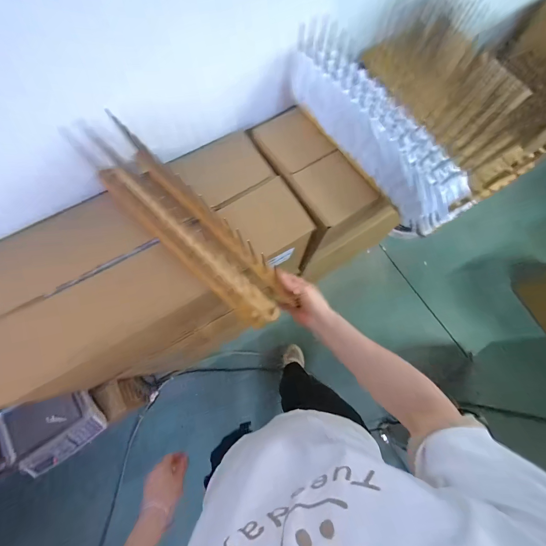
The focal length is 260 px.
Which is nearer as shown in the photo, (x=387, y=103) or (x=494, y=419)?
(x=387, y=103)

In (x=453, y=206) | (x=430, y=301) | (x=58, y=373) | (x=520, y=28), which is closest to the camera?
(x=453, y=206)

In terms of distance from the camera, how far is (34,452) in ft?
2.968

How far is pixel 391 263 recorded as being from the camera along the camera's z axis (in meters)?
1.462

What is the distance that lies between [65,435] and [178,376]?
0.438m

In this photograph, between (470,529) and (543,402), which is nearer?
(470,529)

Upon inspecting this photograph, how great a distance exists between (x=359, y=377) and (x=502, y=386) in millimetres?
1156

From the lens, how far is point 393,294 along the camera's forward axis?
4.890ft

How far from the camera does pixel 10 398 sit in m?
0.500

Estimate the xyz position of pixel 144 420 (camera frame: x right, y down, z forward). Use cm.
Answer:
(-57.0, 65.1, 115.7)

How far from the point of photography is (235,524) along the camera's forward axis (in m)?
0.249

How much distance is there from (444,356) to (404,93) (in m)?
1.225

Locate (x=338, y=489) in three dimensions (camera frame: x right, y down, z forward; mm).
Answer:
(60, 199, 240)

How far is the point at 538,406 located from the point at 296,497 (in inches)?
50.35

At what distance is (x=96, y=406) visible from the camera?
100.5 cm

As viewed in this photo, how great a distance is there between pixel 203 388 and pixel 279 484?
109.3 centimetres

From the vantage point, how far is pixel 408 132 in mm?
493

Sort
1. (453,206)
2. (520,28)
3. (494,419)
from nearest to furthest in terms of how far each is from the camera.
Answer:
(453,206)
(494,419)
(520,28)

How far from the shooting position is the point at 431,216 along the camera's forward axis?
511 mm

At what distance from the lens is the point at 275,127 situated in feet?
2.047

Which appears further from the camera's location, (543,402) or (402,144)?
(543,402)

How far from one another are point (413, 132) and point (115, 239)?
0.754 metres

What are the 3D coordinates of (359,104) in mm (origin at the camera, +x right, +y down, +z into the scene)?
(170, -331, 514)
